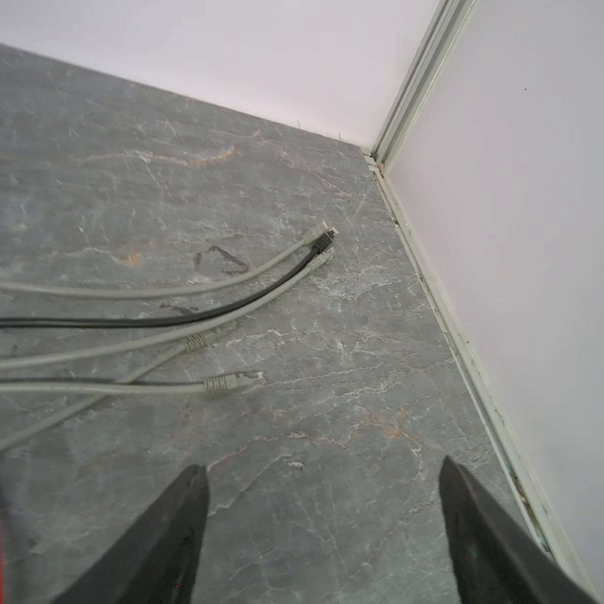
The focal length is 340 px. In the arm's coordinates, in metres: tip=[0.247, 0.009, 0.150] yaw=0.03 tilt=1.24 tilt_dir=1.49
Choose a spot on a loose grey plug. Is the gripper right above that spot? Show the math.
Loose grey plug: at (233, 383)
Where the gripper would land: (242, 559)
Error right in the picture ~ -0.022 m
Error up in the picture ~ 0.092 m
Picture right, in the arm's axes = (cos(yaw), sin(yaw)) = (cos(0.03), sin(0.03)) = (1.000, 0.030)
Picture up, in the arm's axes = (-sin(yaw), cos(yaw)) = (-0.030, 1.000)
Move = error right * picture right + error up * picture up = -0.022 * (1.000, 0.030) + 0.092 * (-0.030, 1.000) = (-0.025, 0.091) m
Target = tip + move = (0.247, 0.009) + (-0.025, 0.091) = (0.222, 0.100) m
Distance to move = sqrt((-0.025)**2 + 0.091**2) = 0.094 m
Lined up (within 0.02 m)? 0.094 >= 0.02, so no
